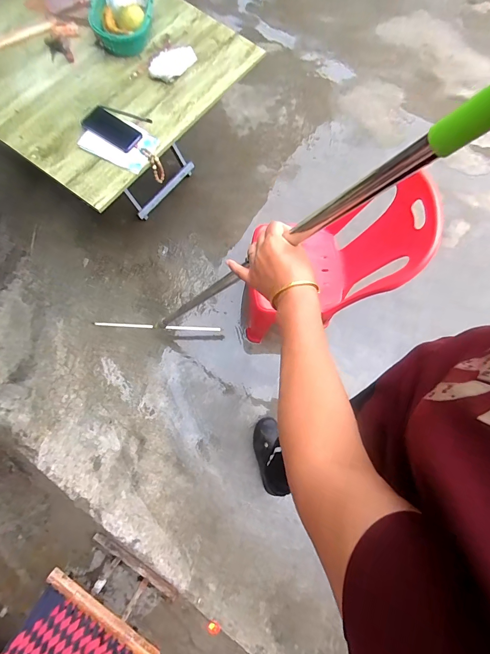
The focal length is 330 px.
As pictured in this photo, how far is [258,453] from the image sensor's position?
1.248 metres

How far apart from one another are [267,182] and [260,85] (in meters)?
0.639

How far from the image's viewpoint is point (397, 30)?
2.017 metres

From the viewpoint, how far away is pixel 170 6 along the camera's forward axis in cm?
110.4

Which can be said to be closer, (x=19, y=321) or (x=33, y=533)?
(x=33, y=533)

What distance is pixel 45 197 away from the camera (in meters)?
1.482

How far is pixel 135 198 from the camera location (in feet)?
4.692

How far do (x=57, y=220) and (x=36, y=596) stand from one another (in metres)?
1.424

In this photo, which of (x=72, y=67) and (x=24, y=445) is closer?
(x=72, y=67)

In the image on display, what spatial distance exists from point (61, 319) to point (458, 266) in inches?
71.24

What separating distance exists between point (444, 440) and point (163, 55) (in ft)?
4.358

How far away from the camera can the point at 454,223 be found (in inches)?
65.14

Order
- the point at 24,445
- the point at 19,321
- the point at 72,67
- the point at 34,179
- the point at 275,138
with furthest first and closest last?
the point at 275,138
the point at 34,179
the point at 19,321
the point at 24,445
the point at 72,67

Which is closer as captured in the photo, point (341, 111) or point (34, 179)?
point (34, 179)

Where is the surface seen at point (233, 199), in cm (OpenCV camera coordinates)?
(-5.7, -62.2, 160.5)

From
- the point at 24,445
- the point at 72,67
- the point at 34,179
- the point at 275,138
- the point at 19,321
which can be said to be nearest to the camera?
the point at 72,67

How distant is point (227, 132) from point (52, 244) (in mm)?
1005

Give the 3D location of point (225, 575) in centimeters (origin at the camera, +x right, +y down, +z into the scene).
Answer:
(-6.7, 84.1, 111.6)

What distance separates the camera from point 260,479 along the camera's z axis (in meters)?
1.193

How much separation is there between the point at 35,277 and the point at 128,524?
1021 mm

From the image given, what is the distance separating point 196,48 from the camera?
44.60 inches

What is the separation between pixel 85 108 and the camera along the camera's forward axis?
38.22 inches

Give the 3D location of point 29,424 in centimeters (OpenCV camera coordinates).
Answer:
(-77.3, 35.2, 118.4)
